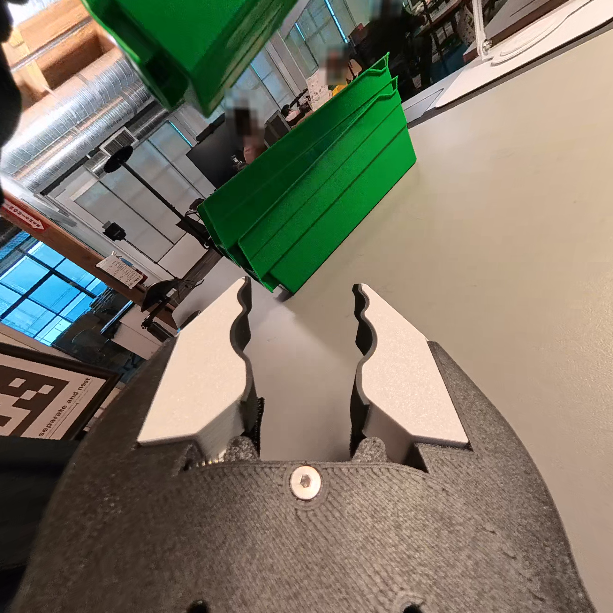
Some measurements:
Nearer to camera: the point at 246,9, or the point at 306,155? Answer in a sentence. The point at 246,9 is closest.
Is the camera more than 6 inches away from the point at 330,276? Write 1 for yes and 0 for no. 1
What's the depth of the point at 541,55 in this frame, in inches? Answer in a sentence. The point at 541,55 sits about 12.9 inches away.
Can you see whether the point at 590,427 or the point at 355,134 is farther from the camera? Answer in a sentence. The point at 355,134 is the more distant one.
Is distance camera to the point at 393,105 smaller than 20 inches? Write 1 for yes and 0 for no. 1
